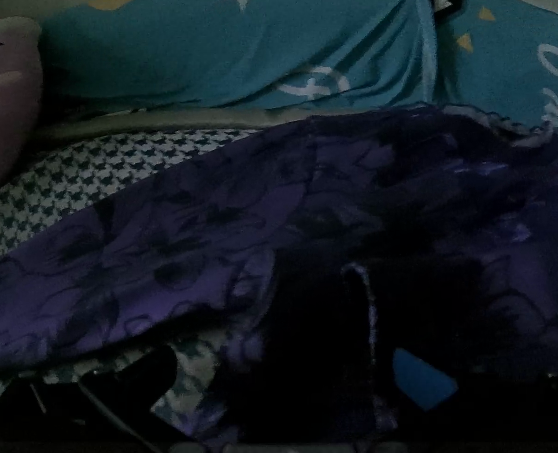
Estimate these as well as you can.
(1) Quick one: depth of the checked cover at (27, 200) in millimetres? No need to be exact. Number only.
Solution: 286
(2) Which one is more in the foreground, the blue pillow at (198, 43) or the purple cloth at (328, 209)?
Solution: purple cloth
(3) How far is the checked cover at (27, 200) away from the purple cloth at (328, 209) in millimetres? No need to be exact. Number only.
Solution: 301
(4) Estimate the true distance between the blue pillow at (198, 43) and the surface at (138, 95). Use millimetres. No need to be exact. Number only.
Solution: 100
(5) Tell me if the surface at (221, 283) is beyond 80 millimetres from the camera. Reply YES or NO.
Solution: YES
(6) depth from camera for the surface at (138, 95)
Use millimetres. No need to be exact. Number only.
Solution: 378
(7) What's the camera's distance to the surface at (453, 12) in millimetres? No need to be exact. Number only.
Solution: 267
